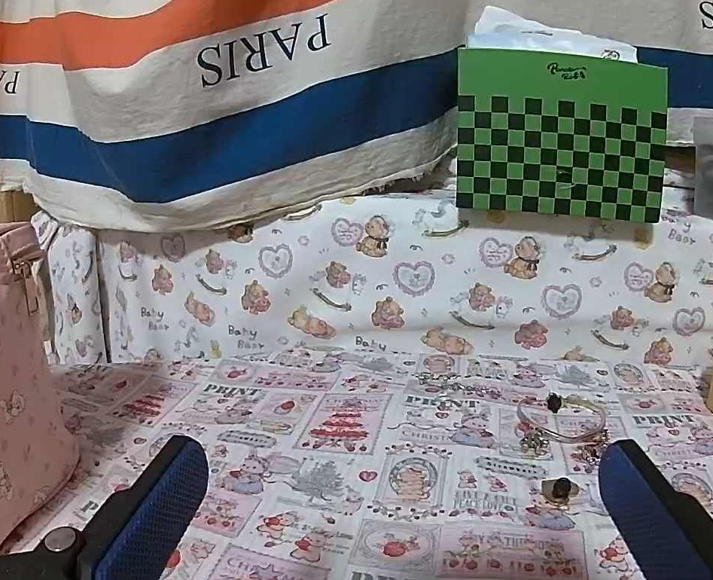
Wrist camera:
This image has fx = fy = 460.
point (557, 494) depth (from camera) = 22.2cm.
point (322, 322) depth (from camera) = 44.3cm.
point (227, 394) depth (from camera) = 36.8cm.
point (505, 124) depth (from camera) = 32.8cm.
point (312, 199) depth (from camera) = 41.3cm.
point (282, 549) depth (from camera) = 19.9cm.
